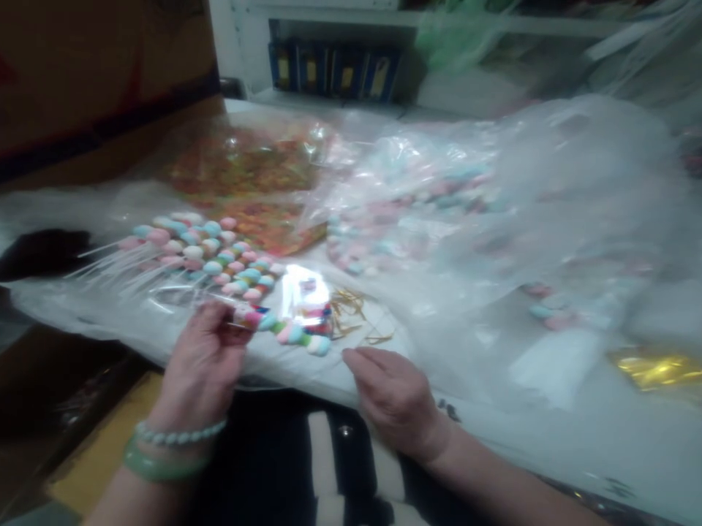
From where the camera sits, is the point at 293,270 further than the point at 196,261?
Yes

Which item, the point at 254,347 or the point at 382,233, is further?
the point at 382,233

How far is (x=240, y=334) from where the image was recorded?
27.1 centimetres

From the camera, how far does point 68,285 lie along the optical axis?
0.957ft

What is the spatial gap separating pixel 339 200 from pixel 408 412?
0.421 meters

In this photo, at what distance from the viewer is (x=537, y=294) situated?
0.481 m

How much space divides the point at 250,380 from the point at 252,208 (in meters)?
0.427

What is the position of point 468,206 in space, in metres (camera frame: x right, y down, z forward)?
(0.207, -0.136, 0.465)

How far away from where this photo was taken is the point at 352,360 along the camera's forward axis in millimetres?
238

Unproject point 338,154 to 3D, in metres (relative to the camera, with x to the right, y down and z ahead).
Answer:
(-0.030, -0.313, 0.515)

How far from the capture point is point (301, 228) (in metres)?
0.437

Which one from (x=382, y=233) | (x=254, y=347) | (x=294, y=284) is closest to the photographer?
(x=254, y=347)

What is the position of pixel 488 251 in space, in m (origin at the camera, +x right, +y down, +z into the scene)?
(0.235, -0.027, 0.452)

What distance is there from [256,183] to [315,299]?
1.396 feet

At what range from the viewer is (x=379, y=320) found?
38.6 centimetres

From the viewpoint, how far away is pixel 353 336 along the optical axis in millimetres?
364

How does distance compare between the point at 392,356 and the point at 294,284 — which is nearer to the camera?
the point at 392,356

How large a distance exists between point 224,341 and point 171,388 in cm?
6.9

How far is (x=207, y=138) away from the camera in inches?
19.76

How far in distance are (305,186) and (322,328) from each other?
444mm

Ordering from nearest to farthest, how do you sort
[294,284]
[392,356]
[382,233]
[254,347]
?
[392,356] < [254,347] < [294,284] < [382,233]

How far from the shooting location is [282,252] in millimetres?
429

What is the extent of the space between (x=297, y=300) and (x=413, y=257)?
0.654 feet
